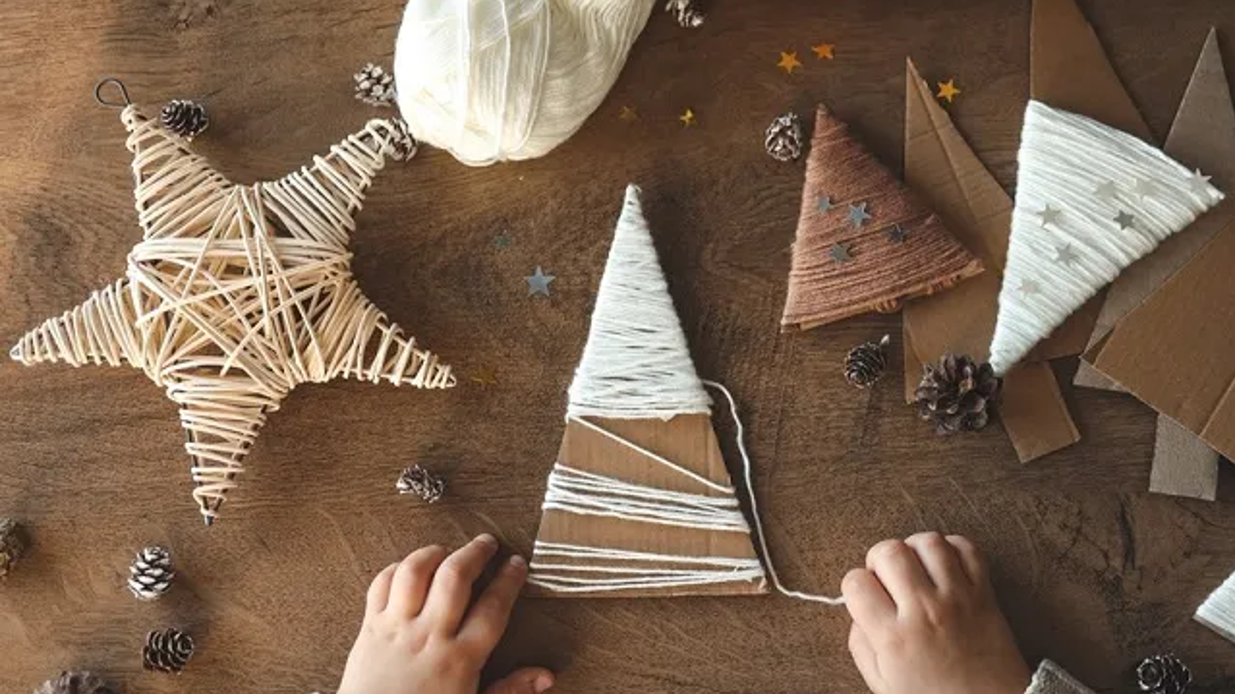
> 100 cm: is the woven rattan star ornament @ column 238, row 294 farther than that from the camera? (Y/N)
N
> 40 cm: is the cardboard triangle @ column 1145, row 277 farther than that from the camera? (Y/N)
Y
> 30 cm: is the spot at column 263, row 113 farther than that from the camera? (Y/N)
Y
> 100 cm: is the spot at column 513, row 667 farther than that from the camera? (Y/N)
N
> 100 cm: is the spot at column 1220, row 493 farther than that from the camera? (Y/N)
N
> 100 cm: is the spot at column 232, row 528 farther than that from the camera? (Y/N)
N
